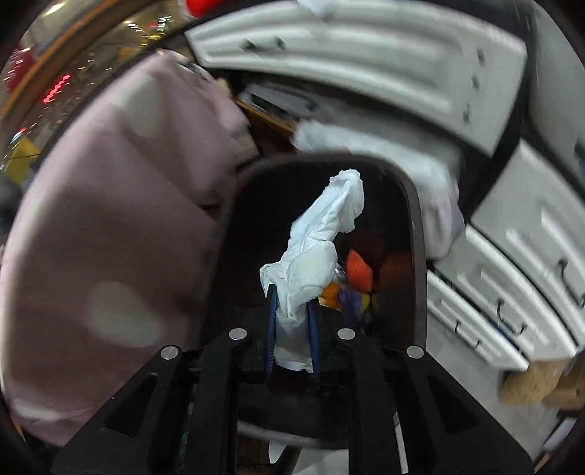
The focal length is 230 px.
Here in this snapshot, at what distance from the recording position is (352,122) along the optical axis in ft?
1.266

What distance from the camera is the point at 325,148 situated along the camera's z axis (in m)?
0.388

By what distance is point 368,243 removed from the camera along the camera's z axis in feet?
1.137

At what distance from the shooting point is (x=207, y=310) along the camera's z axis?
0.639 feet

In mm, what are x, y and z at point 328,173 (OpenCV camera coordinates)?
(42, -76, 260)

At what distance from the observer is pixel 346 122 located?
394 mm

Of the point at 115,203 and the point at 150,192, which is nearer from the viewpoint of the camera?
the point at 115,203

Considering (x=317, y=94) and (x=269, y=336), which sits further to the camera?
(x=317, y=94)

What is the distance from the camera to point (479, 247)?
10.63 inches

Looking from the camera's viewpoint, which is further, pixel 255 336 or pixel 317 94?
pixel 317 94

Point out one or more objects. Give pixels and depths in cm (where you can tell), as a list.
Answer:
- pink table [110,219]: 10.9 cm
- cabinets [512,238]
- dark trash bin [413,227]: 18.3 cm
- crumpled white tissue [322,241]: 12.0 cm

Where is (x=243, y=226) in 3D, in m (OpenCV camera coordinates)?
(-0.060, -0.013, 0.268)

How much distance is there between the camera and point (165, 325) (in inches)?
6.19

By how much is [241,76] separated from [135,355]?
0.816m

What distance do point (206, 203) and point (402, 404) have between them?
0.245 meters

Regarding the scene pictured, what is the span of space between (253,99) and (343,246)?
20.70 inches

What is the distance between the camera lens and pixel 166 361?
0.058 m

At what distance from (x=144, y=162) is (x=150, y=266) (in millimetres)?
79
